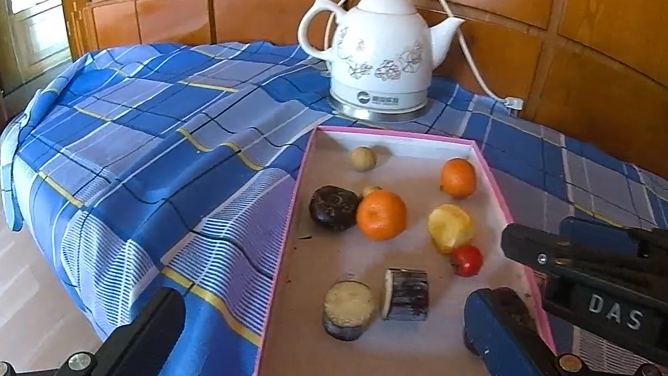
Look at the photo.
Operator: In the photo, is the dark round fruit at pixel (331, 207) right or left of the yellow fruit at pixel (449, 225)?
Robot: Left
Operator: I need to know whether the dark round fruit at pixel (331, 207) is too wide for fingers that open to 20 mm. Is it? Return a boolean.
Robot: True
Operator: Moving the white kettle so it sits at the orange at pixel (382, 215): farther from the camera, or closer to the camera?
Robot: Closer
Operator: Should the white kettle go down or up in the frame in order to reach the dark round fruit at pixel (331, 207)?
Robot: Down
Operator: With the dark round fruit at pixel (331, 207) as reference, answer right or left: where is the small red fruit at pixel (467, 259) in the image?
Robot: Right
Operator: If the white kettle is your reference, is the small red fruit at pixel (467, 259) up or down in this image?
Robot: Down
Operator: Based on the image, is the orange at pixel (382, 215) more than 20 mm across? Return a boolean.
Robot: True
